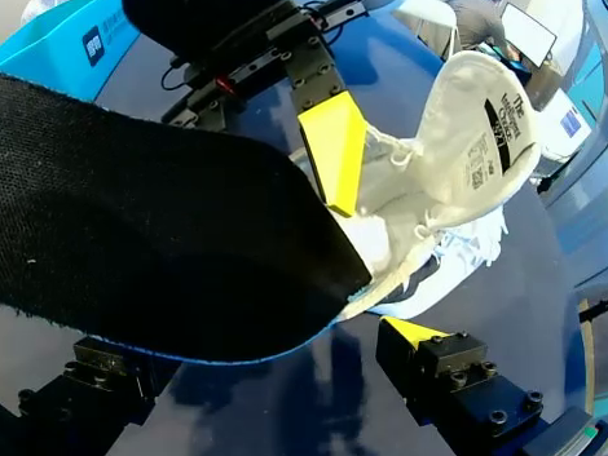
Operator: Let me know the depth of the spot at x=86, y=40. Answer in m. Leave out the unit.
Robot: 0.215
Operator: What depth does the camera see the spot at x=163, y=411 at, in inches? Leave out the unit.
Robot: 5.6
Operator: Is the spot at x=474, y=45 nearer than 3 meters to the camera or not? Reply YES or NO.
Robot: YES
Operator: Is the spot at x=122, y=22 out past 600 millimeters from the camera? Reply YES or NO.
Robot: NO
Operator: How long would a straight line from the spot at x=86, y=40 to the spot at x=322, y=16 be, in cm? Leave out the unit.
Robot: 35.8
